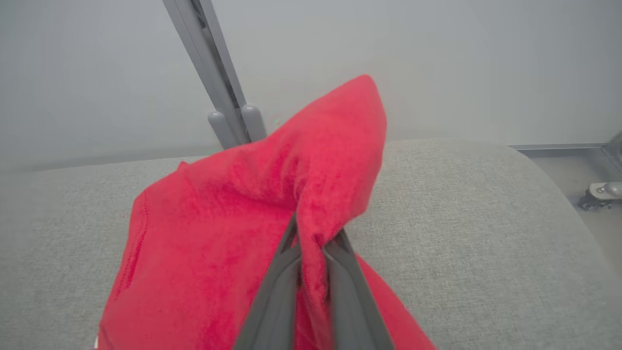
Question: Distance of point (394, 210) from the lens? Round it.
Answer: approximately 0.20 m

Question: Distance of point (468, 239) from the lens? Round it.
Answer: approximately 0.19 m

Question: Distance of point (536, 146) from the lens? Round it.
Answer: approximately 0.57 m

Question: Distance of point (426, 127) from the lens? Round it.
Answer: approximately 0.53 m

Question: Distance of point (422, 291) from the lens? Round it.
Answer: approximately 0.16 m

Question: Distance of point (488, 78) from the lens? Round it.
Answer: approximately 0.43 m

